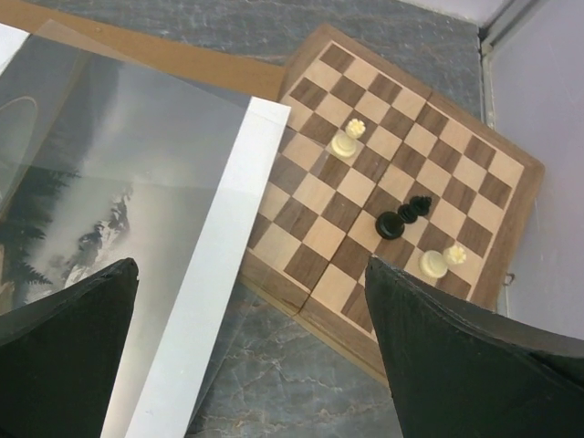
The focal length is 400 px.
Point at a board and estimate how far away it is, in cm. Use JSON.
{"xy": [430, 152], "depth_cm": 39.4}
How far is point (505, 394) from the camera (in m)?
0.067
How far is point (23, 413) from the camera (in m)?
0.077
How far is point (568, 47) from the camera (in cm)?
41.2
